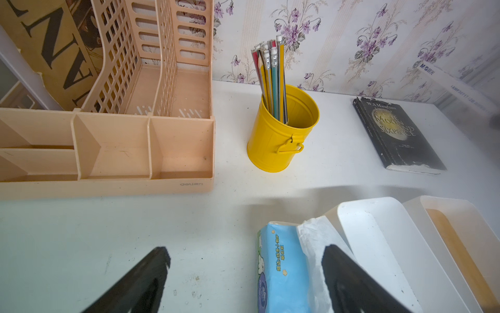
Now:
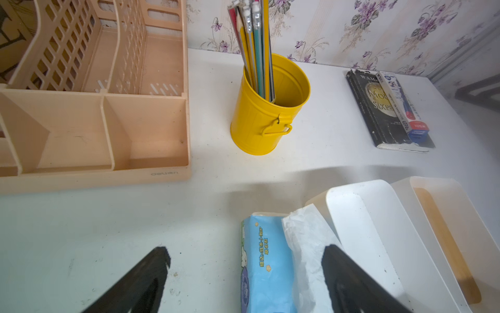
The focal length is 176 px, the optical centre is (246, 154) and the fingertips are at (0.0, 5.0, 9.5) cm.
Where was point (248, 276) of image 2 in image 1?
[266, 279]
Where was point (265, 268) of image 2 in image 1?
[281, 272]
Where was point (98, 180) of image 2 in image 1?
[136, 188]
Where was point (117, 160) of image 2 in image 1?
[153, 171]
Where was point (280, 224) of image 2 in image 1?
[295, 232]
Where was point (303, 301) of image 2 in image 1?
[319, 304]
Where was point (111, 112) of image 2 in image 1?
[153, 130]
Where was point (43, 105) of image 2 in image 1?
[104, 125]
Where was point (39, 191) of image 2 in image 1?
[87, 196]
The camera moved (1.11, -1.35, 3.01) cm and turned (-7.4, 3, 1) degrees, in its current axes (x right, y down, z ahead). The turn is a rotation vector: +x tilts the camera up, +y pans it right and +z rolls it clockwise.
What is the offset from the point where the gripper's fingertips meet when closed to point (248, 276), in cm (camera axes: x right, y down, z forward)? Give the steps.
Same point in image 1: (266, 279)
Lens distortion: small
Corrected for the turn = (266, 279) rotated by (7.4, -3, -1) degrees = (257, 247)
Disparity in y = 247 - 276 = -29 px
Pixels from centre = 247 - 154 = 93 px
Depth = (focal length × move down - pixels from centre × move ahead) / disparity = (176 × (-1.35) - 93 × 3.01) / (-29) = (-237.6 - 279.93) / (-29) = -517.53 / (-29) = 17.8 cm
Right of the camera ≈ 0.2 cm
Down from the camera ≈ 11.5 cm
Offset = (right, down, depth) - fingertips = (0.2, 11.5, 17.8) - (0.0, 5.0, 9.5) = (0.2, 6.5, 8.3) cm
Between the fingers? no
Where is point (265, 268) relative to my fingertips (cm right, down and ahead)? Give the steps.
Same point in image 1: (281, 272)
Lens distortion: small
Corrected for the turn = (281, 272) rotated by (7.4, -3, -1) degrees = (271, 240)
Disparity in y = 240 - 268 = -28 px
Pixels from centre = 240 - 154 = 86 px
Depth = (focal length × move down - pixels from centre × move ahead) / disparity = (176 × (-1.35) - 86 × 3.01) / (-28) = (-237.6 - 258.86) / (-28) = -496.46 / (-28) = 17.7 cm
Right of the camera ≈ 1.9 cm
Down from the camera ≈ 10.7 cm
Offset = (right, down, depth) - fingertips = (1.9, 10.7, 17.7) - (0.0, 5.0, 9.5) = (1.9, 5.7, 8.2) cm
Between the fingers? no
